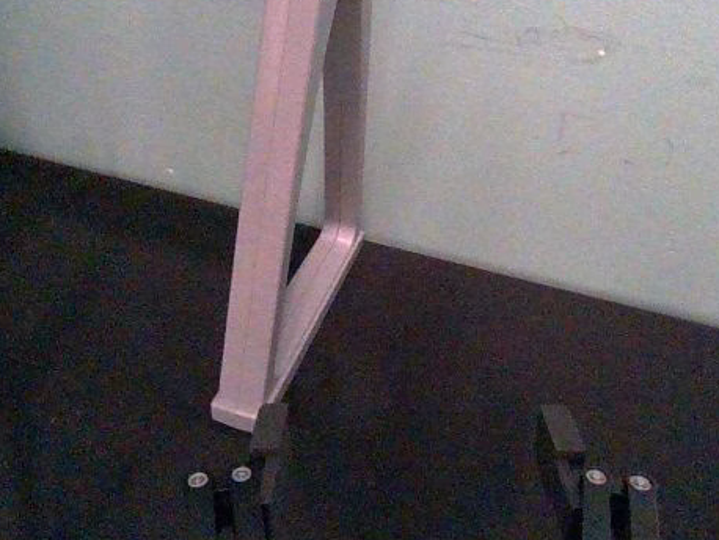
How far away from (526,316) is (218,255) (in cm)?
19.3

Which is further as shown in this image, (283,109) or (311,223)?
(311,223)

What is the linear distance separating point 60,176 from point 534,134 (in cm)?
32.9

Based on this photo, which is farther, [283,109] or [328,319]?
[328,319]

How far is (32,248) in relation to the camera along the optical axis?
1.237 feet

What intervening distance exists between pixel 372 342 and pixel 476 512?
0.348 ft

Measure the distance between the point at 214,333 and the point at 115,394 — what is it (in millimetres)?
58

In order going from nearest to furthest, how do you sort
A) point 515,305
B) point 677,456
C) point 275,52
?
point 275,52, point 677,456, point 515,305

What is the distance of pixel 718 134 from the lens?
1.087 ft

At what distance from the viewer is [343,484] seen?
27.1 cm

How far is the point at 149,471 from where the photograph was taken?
267 millimetres

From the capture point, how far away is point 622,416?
0.32 meters

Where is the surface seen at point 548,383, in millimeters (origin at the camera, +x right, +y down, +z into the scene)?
(101, 61, 331)

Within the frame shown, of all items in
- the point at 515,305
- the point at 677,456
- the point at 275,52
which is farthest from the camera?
the point at 515,305

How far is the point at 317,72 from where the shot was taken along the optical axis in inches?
9.09

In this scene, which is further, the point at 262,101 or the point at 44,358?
the point at 44,358

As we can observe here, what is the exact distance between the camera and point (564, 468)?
144mm

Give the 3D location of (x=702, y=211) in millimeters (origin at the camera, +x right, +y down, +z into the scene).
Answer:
(205, -35, 357)

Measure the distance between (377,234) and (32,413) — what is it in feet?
0.75

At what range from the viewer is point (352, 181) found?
358 millimetres

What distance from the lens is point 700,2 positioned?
0.30m

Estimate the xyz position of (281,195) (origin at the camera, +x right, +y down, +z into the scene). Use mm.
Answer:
(-30, -29, 243)

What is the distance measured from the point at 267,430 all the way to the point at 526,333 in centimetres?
24.0
